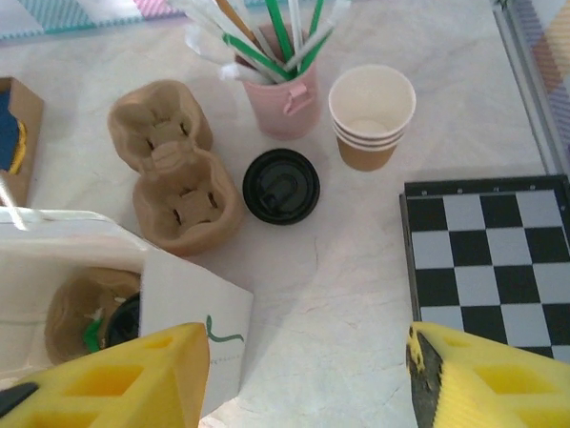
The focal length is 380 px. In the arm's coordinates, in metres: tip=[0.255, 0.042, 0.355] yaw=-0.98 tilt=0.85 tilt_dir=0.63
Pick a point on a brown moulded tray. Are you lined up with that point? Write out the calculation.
Brown moulded tray: at (80, 315)
Going straight down, the gripper lands at: (322, 350)
Error right in the picture ≈ -0.274 m
Error up in the picture ≈ 0.039 m
Picture right, in the arm's axes = (cos(yaw), sin(yaw)) = (cos(-0.98), sin(-0.98)) = (0.557, -0.830)
Picture up, in the arm's axes = (-sin(yaw), cos(yaw)) = (0.830, 0.557)
Move = error right × picture right + error up × picture up = -0.274 × (0.557, -0.830) + 0.039 × (0.830, 0.557) = (-0.120, 0.249) m
Goal = tip + move = (0.255, 0.042) + (-0.120, 0.249) = (0.135, 0.291) m
Distance to move = √((-0.120)² + 0.249²) = 0.276 m
Lined up (within 0.02 m)? 0.276 ≥ 0.02, so no
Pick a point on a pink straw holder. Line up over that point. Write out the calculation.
Pink straw holder: at (280, 103)
Going straight down, the gripper lands at: (322, 350)
Error right in the picture ≈ -0.038 m
Error up in the picture ≈ 0.264 m
Picture right, in the arm's axes = (cos(yaw), sin(yaw)) = (cos(-0.98), sin(-0.98)) = (0.557, -0.830)
Picture up, in the arm's axes = (-sin(yaw), cos(yaw)) = (0.830, 0.557)
Move = error right × picture right + error up × picture up = -0.038 × (0.557, -0.830) + 0.264 × (0.830, 0.557) = (0.198, 0.179) m
Goal = tip + move = (0.255, 0.042) + (0.198, 0.179) = (0.453, 0.221) m
Distance to move = √(0.198² + 0.179²) = 0.267 m
Lined up before the move (within 0.02 m)? 0.267 ≥ 0.02, so no
